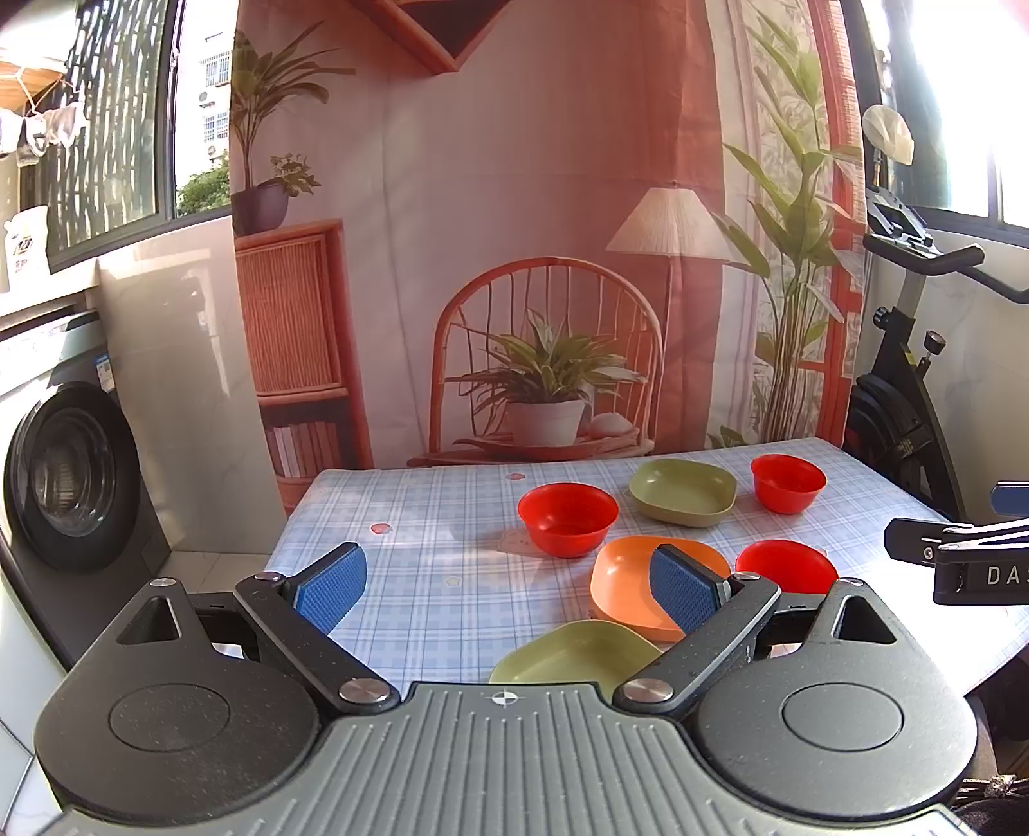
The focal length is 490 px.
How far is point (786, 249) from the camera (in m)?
0.716
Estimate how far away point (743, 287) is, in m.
0.743
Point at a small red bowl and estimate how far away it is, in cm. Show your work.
Location: (566, 517)
Opposite edges: (522, 520), (615, 520)
Apparent size = 615 − 522 = 93 px
Physical size ≈ 10.4 cm
Distance from the camera = focal length × physical size / apparent size = 490 × 10.4 / 93 = 54.8 cm
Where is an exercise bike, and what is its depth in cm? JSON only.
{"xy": [894, 433], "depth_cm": 79.0}
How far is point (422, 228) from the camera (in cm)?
66.5
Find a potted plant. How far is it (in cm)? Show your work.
Location: (545, 379)
Opposite edges: (506, 416), (591, 335)
Apparent size = √((591 − 506)² + (416 − 335)²) = 117 px
Physical size ≈ 19.3 cm
Distance from the camera = focal length × physical size / apparent size = 490 × 19.3 / 117 = 80.8 cm
